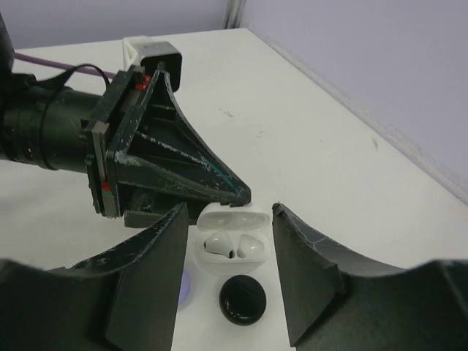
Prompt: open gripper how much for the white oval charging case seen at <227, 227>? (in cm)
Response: The white oval charging case seen at <227, 227> has a width of 4.3 cm.

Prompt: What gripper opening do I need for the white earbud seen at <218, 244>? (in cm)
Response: A grasp on the white earbud seen at <218, 244> requires a jaw opening of about 1.6 cm.

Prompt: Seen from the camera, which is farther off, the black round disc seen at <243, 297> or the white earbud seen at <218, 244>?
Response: Of the black round disc seen at <243, 297> and the white earbud seen at <218, 244>, the one farther from the camera is the black round disc.

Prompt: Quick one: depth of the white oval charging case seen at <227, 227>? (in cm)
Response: The range from the camera to the white oval charging case seen at <227, 227> is 17.5 cm.

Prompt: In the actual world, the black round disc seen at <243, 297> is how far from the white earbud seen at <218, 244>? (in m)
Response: In the real scene, the black round disc seen at <243, 297> and the white earbud seen at <218, 244> are separated by 0.141 m, point to point.

